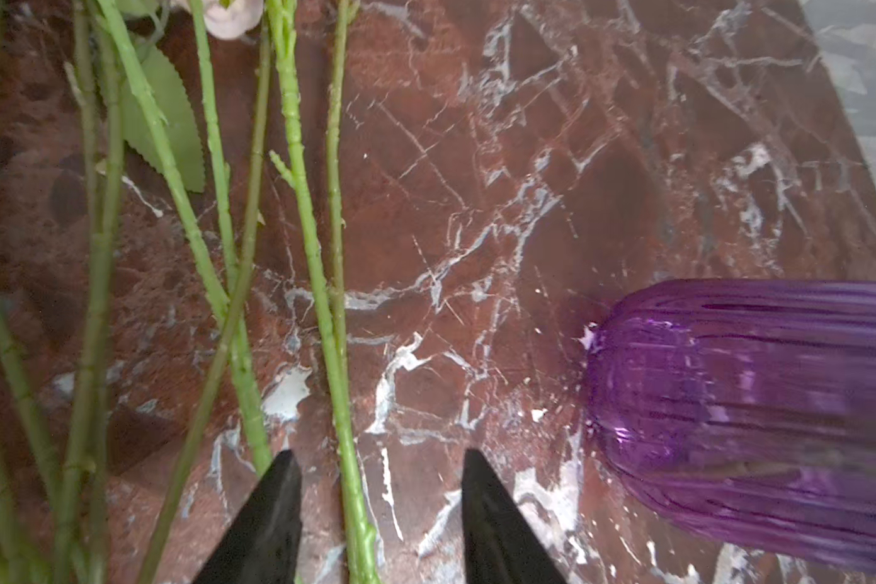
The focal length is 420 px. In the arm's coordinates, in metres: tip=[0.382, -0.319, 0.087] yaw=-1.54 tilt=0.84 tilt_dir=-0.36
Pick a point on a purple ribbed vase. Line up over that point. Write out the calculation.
Purple ribbed vase: pixel (791, 412)
Spot straight below the gripper: (298, 434)
Error right in the image ≈ 0.150 m
Error up in the image ≈ 0.007 m
Image right, in the arm's axes = (cos(yaw), sin(yaw)) = (cos(-1.54), sin(-1.54)) = (0.031, -1.000)
Image up, in the arm's axes = (-sin(yaw), cos(yaw)) = (1.000, 0.031)
Move = error right * image right + error up * image up = 0.150 * (0.031, -1.000) + 0.007 * (1.000, 0.031) = (0.012, -0.150) m
Target = tip + move = (0.382, -0.319) + (0.012, -0.150) = (0.394, -0.469) m
Length of the move = sqrt(0.012^2 + (-0.150)^2) = 0.150 m
Lined up to begin with (within 0.02 m)? 0.150 >= 0.02, so no
